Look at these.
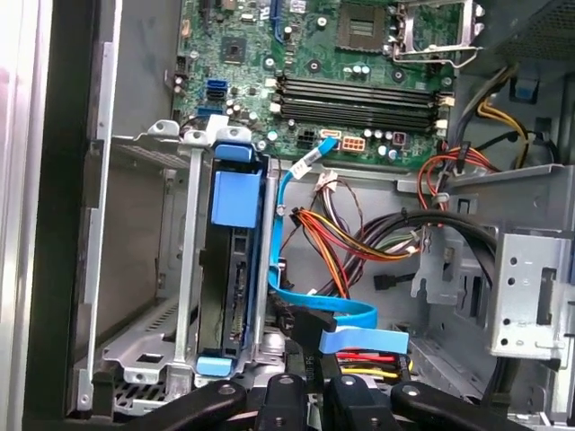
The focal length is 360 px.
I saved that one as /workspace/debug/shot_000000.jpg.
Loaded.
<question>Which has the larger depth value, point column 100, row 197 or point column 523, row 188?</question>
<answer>Point column 523, row 188</answer>
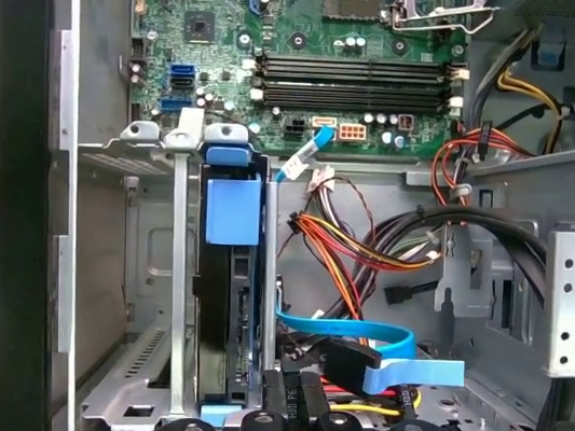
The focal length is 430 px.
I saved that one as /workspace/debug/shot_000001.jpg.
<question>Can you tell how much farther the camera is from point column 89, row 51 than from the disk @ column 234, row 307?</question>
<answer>2.2 inches</answer>
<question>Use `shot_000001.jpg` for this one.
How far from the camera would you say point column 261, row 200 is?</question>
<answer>7.1 inches</answer>
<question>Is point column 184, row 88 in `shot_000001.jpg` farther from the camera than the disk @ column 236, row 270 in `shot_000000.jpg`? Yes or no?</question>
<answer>Yes</answer>
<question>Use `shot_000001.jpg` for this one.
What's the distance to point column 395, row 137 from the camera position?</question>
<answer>12.6 inches</answer>
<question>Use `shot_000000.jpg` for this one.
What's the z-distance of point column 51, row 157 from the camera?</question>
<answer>6.2 inches</answer>
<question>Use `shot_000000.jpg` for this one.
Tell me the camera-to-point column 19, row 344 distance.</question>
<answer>6.2 inches</answer>
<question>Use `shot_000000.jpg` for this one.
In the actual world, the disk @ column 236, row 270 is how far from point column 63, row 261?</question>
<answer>3.1 inches</answer>
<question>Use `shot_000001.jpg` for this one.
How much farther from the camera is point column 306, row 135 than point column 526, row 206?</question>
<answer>2.4 inches</answer>
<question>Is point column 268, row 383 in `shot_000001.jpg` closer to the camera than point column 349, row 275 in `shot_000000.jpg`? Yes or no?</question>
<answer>Yes</answer>
